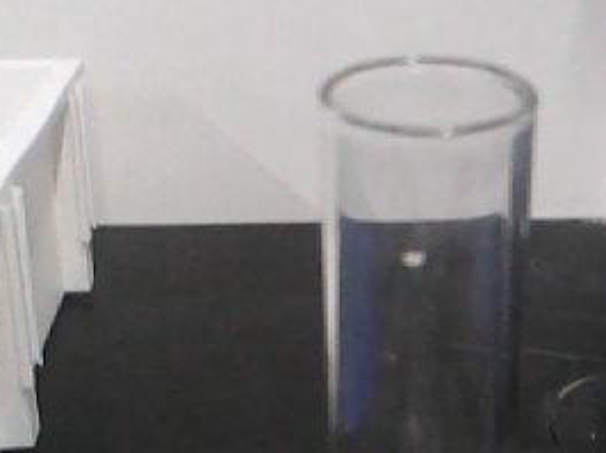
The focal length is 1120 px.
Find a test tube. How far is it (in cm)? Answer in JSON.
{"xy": [429, 135], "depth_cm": 9.8}
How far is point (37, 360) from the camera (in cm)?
44.0
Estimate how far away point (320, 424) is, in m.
0.46
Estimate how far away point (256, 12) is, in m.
0.61
